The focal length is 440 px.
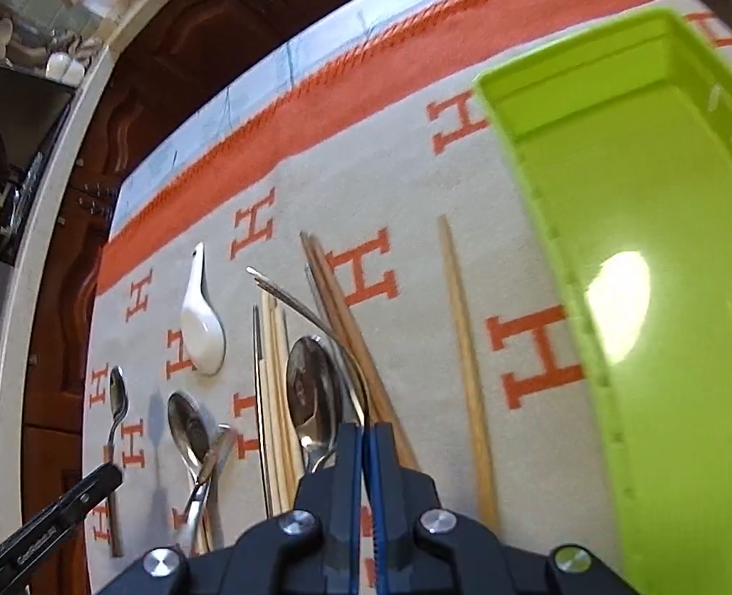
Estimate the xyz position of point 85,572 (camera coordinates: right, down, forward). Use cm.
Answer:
(-38.8, 37.2, 41.8)

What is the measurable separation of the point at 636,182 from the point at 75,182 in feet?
2.58

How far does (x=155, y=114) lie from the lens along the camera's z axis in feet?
2.78

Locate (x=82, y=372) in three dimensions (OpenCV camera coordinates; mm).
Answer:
(-425, 107, 546)

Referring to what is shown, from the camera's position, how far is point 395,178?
0.26 meters

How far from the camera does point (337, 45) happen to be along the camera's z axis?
35.5 cm

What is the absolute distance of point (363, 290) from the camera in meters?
0.24

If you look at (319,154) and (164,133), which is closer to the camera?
(319,154)

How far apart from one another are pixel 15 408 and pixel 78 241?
0.30 meters

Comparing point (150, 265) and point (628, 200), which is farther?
point (150, 265)

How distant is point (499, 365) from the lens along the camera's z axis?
0.621 ft

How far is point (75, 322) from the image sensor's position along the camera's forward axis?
56.1cm

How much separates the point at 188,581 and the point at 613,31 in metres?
0.26

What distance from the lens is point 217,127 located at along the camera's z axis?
42.9 centimetres

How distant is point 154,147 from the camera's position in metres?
0.82

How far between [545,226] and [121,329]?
0.42 m

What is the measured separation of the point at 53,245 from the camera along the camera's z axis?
554 mm

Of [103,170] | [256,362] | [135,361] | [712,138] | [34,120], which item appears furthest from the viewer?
[34,120]

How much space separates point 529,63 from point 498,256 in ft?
0.32

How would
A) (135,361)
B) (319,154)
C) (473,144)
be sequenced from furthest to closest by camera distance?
(135,361) > (319,154) > (473,144)

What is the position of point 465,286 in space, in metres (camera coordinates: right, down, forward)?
(0.049, -0.006, 0.211)

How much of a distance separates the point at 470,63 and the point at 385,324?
0.597 feet

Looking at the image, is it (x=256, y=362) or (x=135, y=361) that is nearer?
(x=256, y=362)
